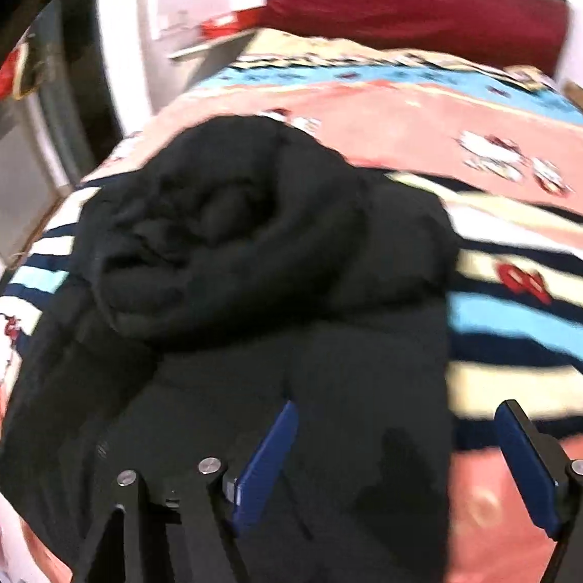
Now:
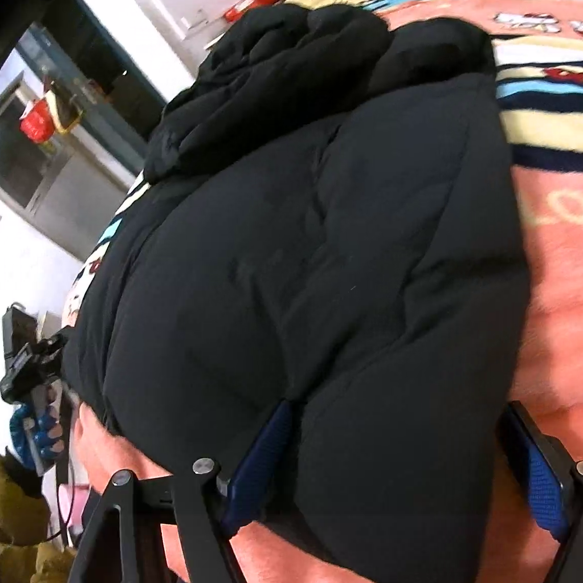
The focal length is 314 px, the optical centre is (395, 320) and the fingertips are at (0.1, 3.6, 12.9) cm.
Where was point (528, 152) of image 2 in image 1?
[466, 430]
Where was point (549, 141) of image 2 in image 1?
[485, 411]
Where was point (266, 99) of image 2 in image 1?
[225, 313]
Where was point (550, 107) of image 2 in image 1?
[494, 358]
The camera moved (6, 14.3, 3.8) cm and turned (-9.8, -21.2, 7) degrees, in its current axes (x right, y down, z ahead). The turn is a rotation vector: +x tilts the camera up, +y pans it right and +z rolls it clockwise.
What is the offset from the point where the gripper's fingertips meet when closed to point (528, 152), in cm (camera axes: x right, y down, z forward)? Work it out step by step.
Match in image 1: (466, 430)
Lens distortion: too large to triangulate
Depth by eye ~ 16.7 cm
Right of the camera ~ 8.5 cm
Down from the camera ~ -10.7 cm
Offset = (right, down, depth) - fingertips = (8.5, -10.7, 16.7) - (0.1, 3.6, 12.9) = (8.4, -14.3, 3.8) cm
Is that point where the fingertips would close? no
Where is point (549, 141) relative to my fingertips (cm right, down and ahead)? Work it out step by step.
Match in image 1: (485, 411)
Lens distortion: too large to triangulate
Depth by eye ~ 16.9 cm
Right of the camera ~ 10.5 cm
Down from the camera ~ -12.1 cm
Offset = (right, down, depth) - fingertips = (10.5, -12.1, 16.9) - (0.1, 3.6, 12.9) = (10.4, -15.7, 4.0) cm
Is that point where the fingertips would close? no
